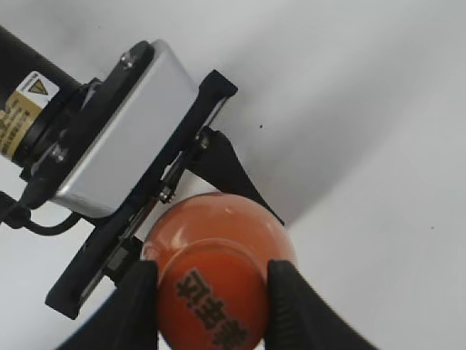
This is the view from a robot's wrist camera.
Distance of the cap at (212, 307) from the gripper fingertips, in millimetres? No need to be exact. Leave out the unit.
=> 11
